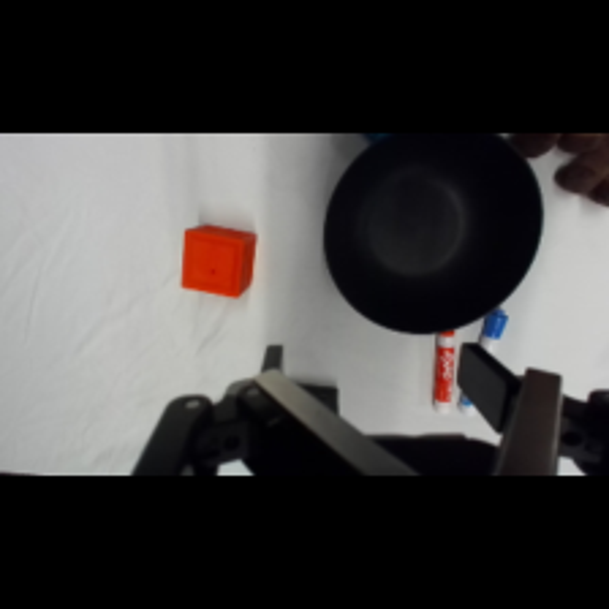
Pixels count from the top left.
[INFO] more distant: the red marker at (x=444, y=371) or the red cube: red marker
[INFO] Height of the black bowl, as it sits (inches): 2.2
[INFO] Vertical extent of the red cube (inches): 1.9
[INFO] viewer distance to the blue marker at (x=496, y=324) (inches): 13.1
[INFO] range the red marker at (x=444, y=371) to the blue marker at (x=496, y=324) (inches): 2.8
